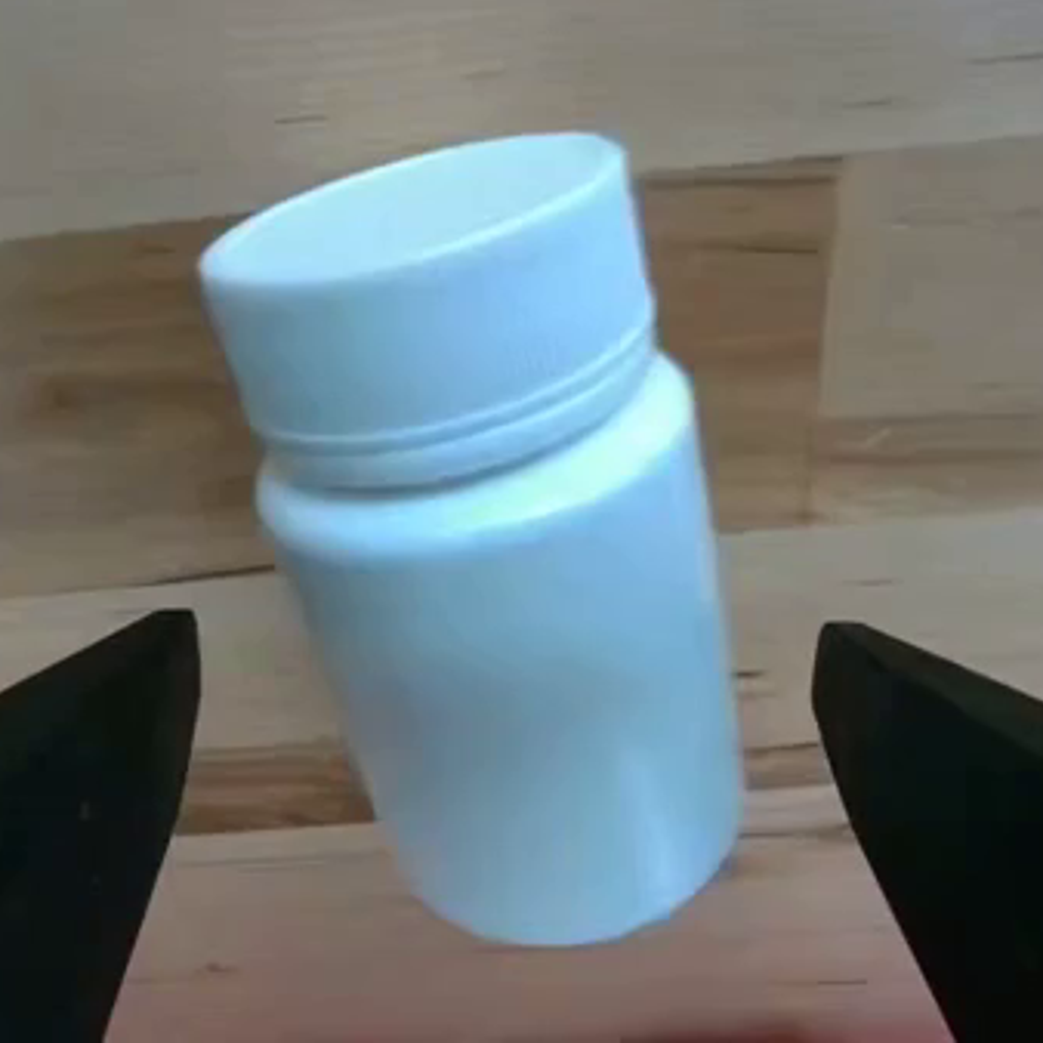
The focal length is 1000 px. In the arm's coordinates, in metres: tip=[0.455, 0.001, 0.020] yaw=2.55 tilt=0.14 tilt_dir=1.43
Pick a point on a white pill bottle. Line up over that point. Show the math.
White pill bottle: pixel (486, 578)
Spot straight below the gripper: (522, 671)
Gap right in the picture ≈ -0.008 m
Gap up in the picture ≈ 0.026 m
Picture right, in the arm's axes = (cos(yaw), sin(yaw)) = (cos(2.55), sin(2.55)) = (-0.830, 0.558)
Picture up, in the arm's axes = (-sin(yaw), cos(yaw)) = (-0.558, -0.830)
Move = gap right · picture right + gap up · picture up = -0.008 · (-0.830, 0.558) + 0.026 · (-0.558, -0.830) = (-0.008, -0.026) m
Goal = tip + move = (0.455, 0.001) + (-0.008, -0.026) = (0.447, -0.025) m
Length of the move = √((-0.008)² + (-0.026)²) = 0.027 m
Already lined up (within 0.02 m)? 0.027 ≥ 0.02, so no
